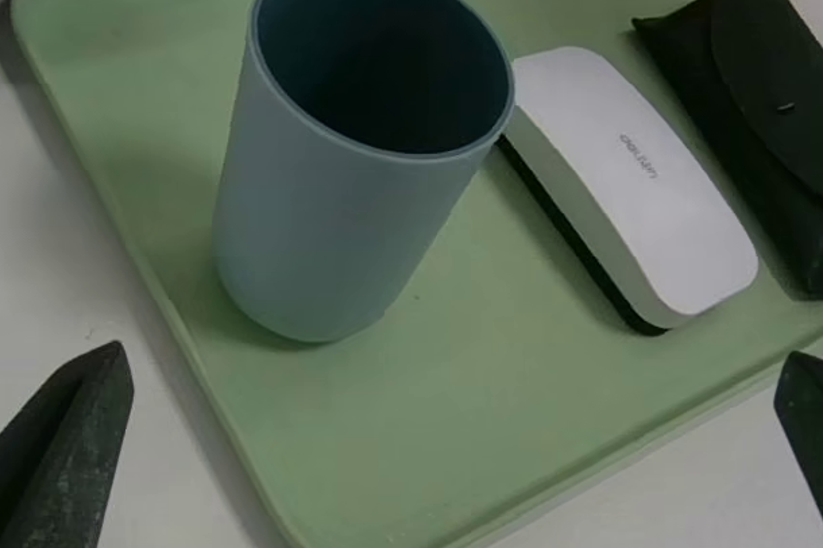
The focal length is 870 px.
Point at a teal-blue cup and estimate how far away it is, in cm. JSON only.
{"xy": [375, 68], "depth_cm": 26.5}
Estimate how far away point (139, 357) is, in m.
0.284
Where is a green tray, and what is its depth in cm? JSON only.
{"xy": [417, 428], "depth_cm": 29.8}
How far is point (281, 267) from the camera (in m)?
0.258
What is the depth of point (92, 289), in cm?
29.0
